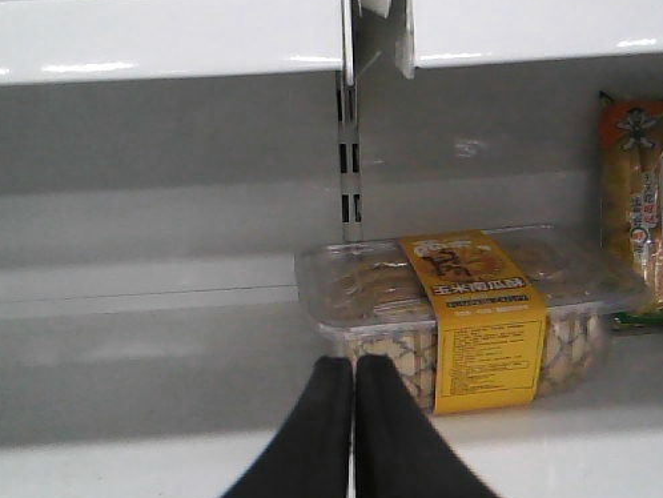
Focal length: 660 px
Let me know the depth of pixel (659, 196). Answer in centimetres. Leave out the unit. 55.6
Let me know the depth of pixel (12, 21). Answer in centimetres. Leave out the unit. 23.7
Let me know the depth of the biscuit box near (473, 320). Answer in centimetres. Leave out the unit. 43.5
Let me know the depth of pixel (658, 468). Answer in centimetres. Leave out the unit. 41.5
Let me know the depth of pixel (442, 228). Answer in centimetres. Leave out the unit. 63.7
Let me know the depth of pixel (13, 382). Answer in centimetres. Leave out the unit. 55.8
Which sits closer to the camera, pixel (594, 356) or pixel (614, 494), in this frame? pixel (614, 494)
